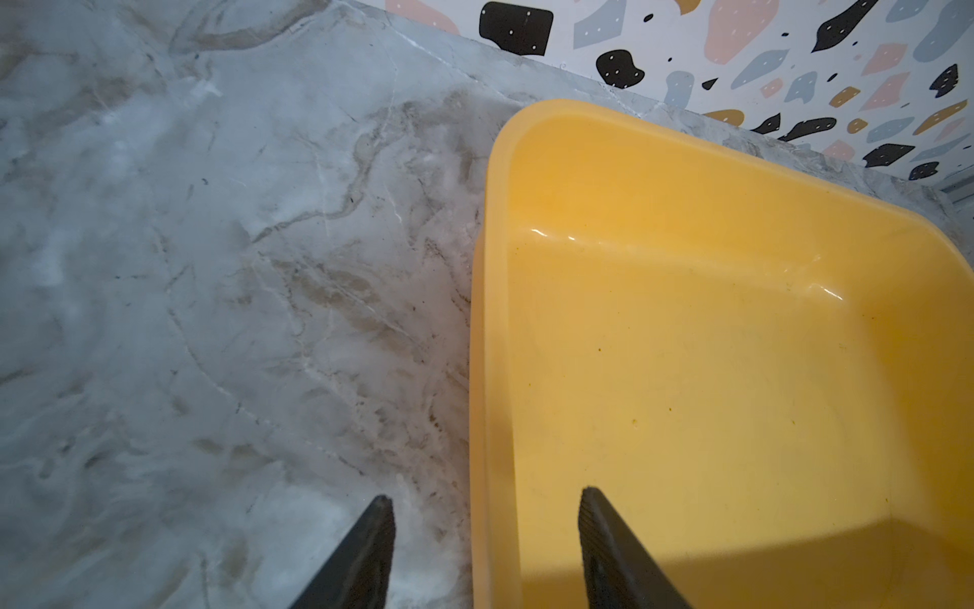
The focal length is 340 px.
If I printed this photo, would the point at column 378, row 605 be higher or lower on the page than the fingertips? Lower
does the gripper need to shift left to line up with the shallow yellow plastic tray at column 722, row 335 Nope
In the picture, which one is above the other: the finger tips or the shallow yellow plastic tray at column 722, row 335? The shallow yellow plastic tray at column 722, row 335
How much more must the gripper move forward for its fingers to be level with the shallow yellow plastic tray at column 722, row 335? Roughly 5.0 in
